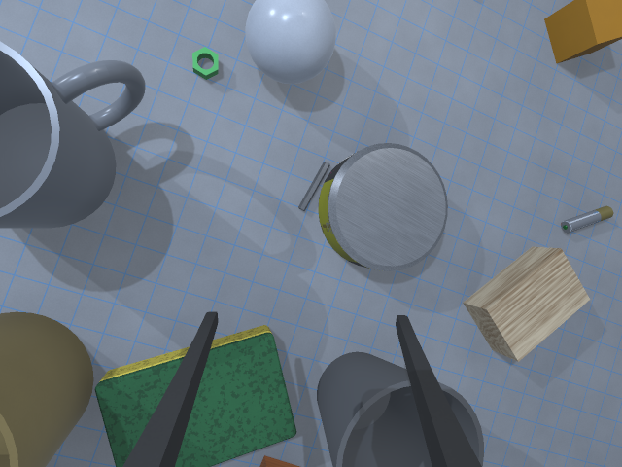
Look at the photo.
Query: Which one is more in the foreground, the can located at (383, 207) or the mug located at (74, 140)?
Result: Going with the mug.
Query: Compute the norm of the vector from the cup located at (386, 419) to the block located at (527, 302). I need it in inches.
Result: It's about 5.2 in.
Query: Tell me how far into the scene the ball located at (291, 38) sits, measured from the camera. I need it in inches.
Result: 9.1 in.
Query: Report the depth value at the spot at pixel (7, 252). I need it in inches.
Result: Estimated at 9.8 in.
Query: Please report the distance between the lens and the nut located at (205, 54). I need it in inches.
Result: Its depth is about 10.5 in.
